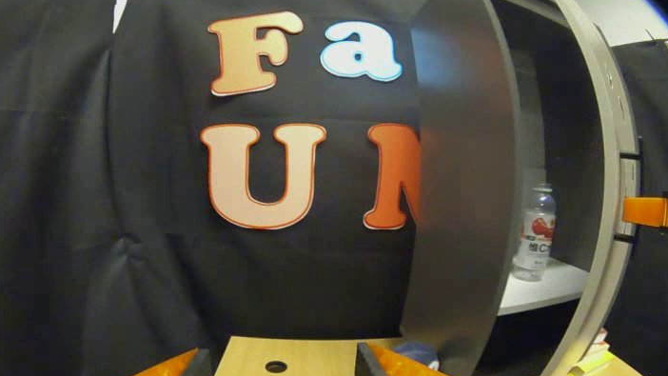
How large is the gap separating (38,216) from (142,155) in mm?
360

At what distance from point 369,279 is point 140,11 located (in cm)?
124.8

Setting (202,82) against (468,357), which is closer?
(468,357)

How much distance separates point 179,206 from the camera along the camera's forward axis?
2.543 feet

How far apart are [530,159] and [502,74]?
445mm

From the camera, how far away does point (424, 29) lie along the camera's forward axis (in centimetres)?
57.6

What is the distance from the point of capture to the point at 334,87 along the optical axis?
32.36 inches

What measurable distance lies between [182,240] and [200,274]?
0.13 meters

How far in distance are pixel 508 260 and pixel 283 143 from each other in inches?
24.78

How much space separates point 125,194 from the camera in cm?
68.8

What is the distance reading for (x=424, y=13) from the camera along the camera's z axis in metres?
0.56

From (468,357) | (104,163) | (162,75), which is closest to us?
(468,357)

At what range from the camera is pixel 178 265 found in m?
0.79

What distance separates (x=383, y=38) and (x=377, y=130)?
0.36m

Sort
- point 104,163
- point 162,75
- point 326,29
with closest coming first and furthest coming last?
point 104,163 → point 162,75 → point 326,29

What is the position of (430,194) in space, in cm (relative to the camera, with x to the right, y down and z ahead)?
(20.7, 1.3, 62.7)

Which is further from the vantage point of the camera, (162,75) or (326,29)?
(326,29)

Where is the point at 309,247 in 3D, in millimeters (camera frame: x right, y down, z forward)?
(-64, 185, 812)

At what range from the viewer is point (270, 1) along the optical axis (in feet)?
2.65

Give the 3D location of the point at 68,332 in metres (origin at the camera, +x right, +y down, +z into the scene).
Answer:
(-0.621, 0.388, 0.436)

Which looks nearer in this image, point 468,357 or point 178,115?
point 468,357

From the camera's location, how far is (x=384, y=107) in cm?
83.1

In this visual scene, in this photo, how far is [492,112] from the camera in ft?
1.28
